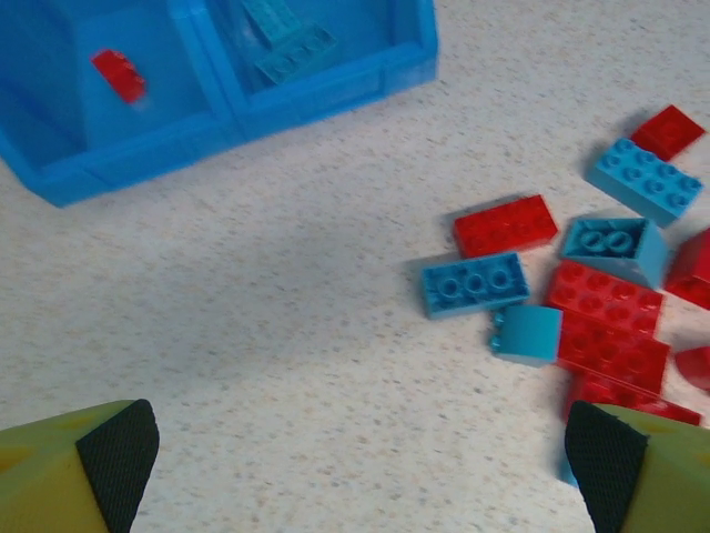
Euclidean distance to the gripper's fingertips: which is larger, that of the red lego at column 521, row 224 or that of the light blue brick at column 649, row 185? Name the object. The light blue brick
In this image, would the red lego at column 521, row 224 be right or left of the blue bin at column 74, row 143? Right
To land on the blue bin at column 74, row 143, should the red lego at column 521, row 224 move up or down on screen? Up
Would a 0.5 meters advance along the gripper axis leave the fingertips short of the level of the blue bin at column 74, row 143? No
